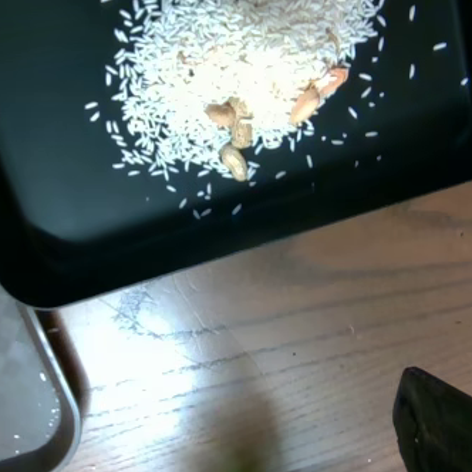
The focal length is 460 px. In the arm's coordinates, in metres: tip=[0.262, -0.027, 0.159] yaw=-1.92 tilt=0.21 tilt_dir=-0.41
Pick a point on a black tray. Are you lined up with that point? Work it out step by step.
Black tray: pixel (84, 229)
Spot straight below the gripper: (168, 242)
Offset right in the picture ≈ -0.048 m
Offset up in the picture ≈ 0.006 m
Picture right, in the arm's axes = (cos(yaw), sin(yaw)) = (cos(-1.92), sin(-1.92)) = (-0.342, -0.940)
Picture up, in the arm's axes = (-sin(yaw), cos(yaw)) = (0.940, -0.342)
Move = offset right × picture right + offset up × picture up = -0.048 × (-0.342, -0.940) + 0.006 × (0.940, -0.342) = (0.022, 0.043) m
Target = tip + move = (0.262, -0.027) + (0.022, 0.043) = (0.284, 0.016) m
Length of the move = √(0.022² + 0.043²) = 0.048 m
Lined up (within 0.02 m)? 0.048 ≥ 0.02, so no
